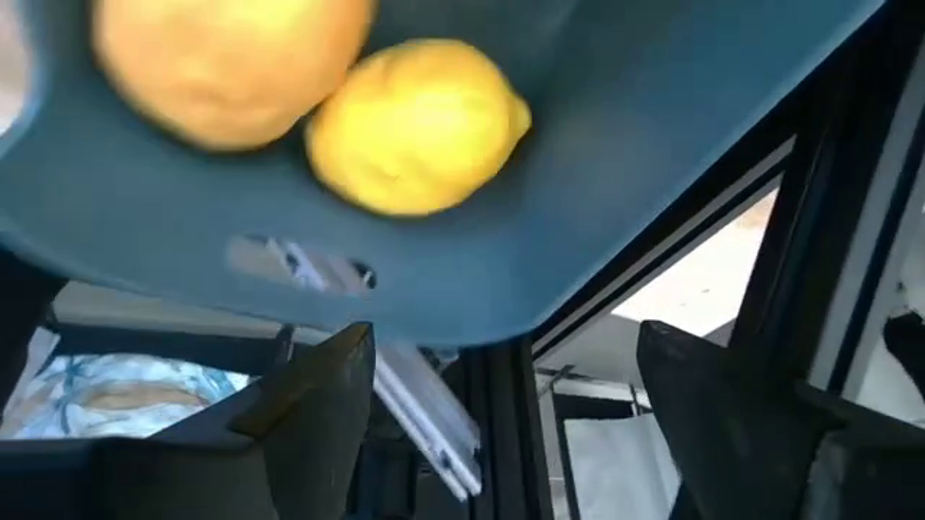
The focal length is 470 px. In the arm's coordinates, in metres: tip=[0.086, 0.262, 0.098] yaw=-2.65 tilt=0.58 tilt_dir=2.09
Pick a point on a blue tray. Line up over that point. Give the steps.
Blue tray: at (580, 172)
Where the gripper would land: (501, 161)
Error right in the picture ≈ 0.025 m
Error up in the picture ≈ -0.003 m
Picture right, in the arm's axes = (cos(yaw), sin(yaw)) = (cos(-2.65), sin(-2.65)) = (-0.882, -0.472)
Picture up, in the arm's axes = (-sin(yaw), cos(yaw)) = (0.472, -0.882)
Move = error right × picture right + error up × picture up = 0.025 × (-0.882, -0.472) + (-0.003) × (0.472, -0.882) = (-0.023, -0.009) m
Target = tip + move = (0.086, 0.262) + (-0.023, -0.009) = (0.063, 0.253) m
Length of the move = √((-0.023)² + (-0.009)²) = 0.025 m
Lined up before moving (within 0.02 m)? 0.025 ≥ 0.02, so no
